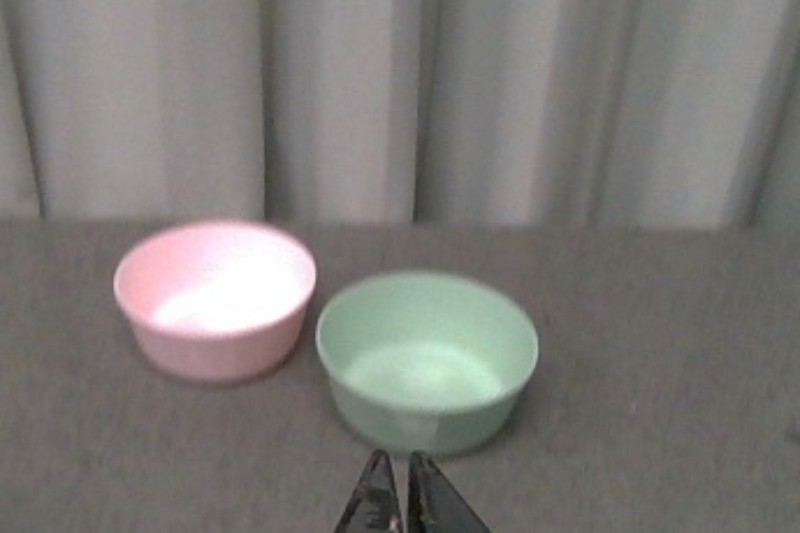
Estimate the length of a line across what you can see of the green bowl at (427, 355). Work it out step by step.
Real size ≈ 11.4 cm
Opposite edges: (323, 363), (534, 363)
Apparent size = 534 − 323 = 211 px
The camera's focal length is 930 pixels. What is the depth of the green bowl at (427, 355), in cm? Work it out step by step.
Distance = focal length × real size ÷ apparent size = 930 × 11.4 ÷ 211 = 50.2 cm
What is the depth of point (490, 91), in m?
0.67
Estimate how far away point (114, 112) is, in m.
0.66
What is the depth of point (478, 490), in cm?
46.3
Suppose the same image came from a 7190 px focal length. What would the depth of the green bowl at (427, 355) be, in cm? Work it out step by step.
Distance = focal length × real size ÷ apparent size = 7190 × 11.4 ÷ 211 = 388.5 cm
